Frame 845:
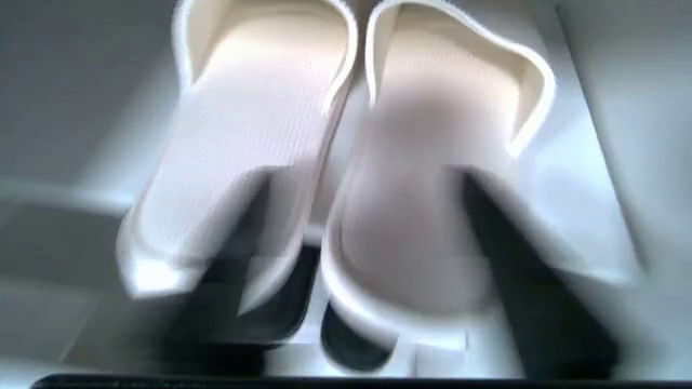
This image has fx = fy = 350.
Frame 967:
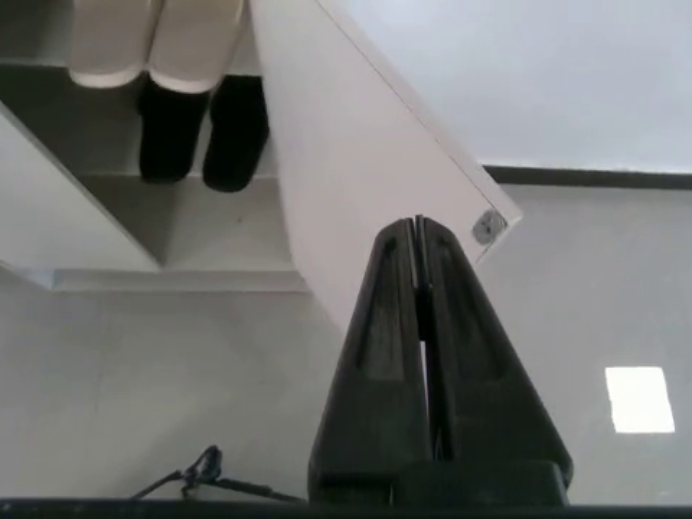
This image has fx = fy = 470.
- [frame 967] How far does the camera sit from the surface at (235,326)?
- ~38.6 inches
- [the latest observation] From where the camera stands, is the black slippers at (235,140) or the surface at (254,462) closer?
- the black slippers at (235,140)
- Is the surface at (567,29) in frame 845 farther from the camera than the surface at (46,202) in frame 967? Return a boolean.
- false
